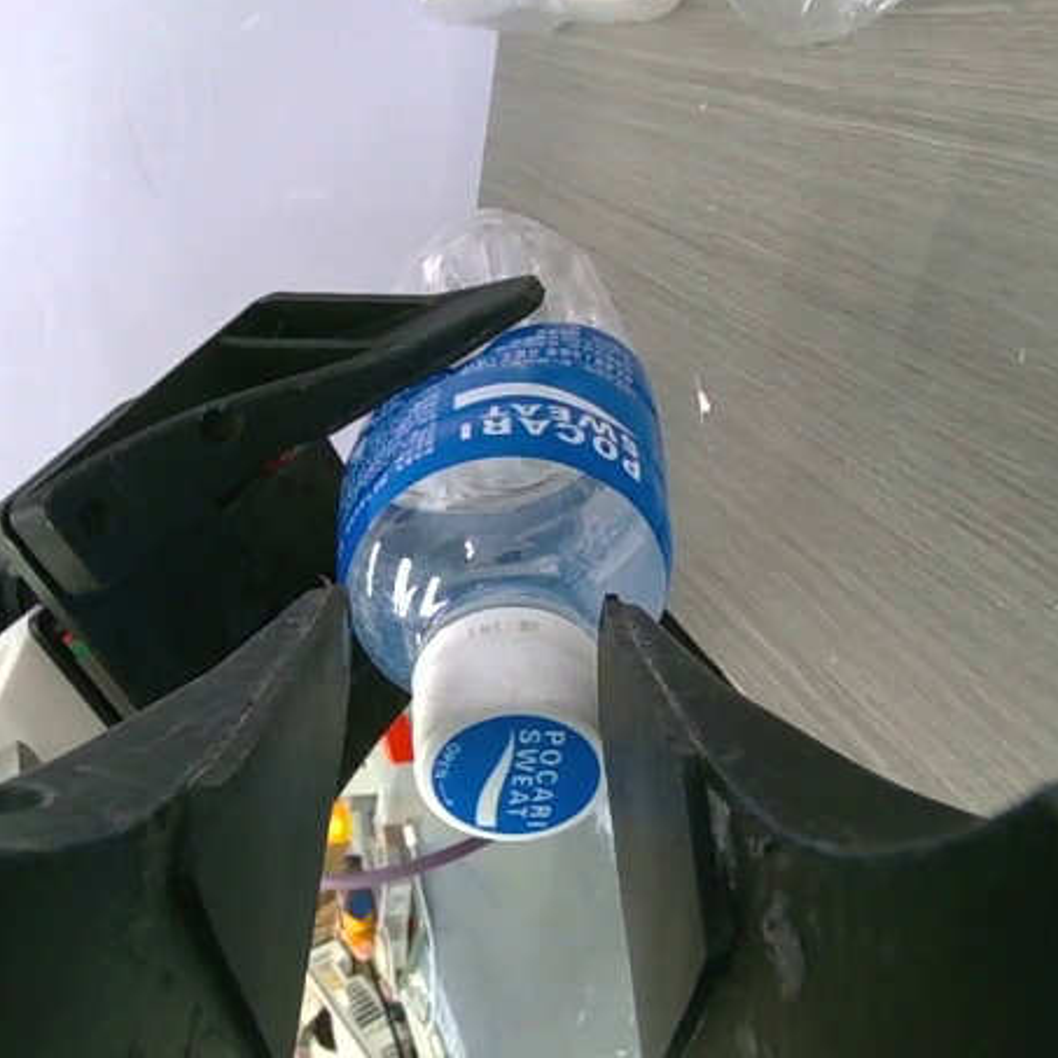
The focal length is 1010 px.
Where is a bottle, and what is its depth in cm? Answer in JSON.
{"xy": [507, 486], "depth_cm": 17.3}
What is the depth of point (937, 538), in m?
0.32
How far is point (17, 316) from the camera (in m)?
0.70
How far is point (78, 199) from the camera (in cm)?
67.8
